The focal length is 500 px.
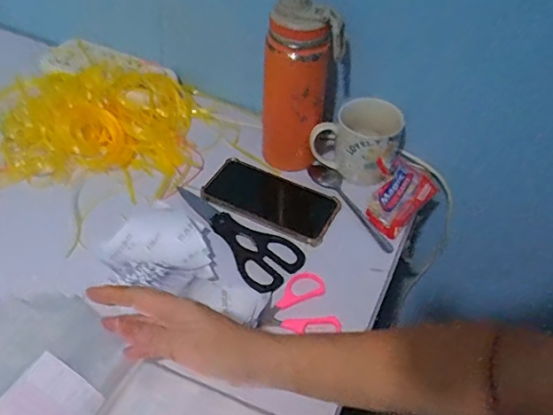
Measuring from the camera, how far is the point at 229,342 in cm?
38.4

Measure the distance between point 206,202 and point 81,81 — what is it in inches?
11.30

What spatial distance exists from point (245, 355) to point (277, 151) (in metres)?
0.384

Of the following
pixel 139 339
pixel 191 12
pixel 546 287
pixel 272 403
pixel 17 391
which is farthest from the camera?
pixel 546 287

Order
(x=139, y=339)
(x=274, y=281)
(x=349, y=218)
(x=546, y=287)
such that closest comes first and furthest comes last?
(x=139, y=339)
(x=274, y=281)
(x=349, y=218)
(x=546, y=287)

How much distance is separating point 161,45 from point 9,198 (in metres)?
0.327

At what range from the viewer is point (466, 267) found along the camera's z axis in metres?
0.817

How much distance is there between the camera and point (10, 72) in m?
0.805

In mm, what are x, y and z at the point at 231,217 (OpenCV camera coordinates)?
(-55, 13, 623)

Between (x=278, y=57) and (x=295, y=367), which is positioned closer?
(x=295, y=367)

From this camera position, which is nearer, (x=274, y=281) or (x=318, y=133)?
(x=274, y=281)

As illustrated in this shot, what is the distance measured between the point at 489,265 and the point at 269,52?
1.588 feet

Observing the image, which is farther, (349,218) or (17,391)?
(349,218)

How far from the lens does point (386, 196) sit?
0.642 m

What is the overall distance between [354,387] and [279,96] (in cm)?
36.8

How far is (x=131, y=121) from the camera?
0.714 m

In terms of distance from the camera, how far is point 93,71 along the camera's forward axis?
0.745 metres

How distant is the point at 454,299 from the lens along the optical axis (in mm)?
869

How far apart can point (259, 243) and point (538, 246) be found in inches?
16.40

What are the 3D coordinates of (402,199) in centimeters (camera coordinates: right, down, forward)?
(16.1, -1.1, 64.3)

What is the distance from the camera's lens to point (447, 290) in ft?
2.828

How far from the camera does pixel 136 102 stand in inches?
28.70

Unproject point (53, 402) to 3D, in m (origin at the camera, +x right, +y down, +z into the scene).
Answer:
(-0.184, 0.161, 0.416)
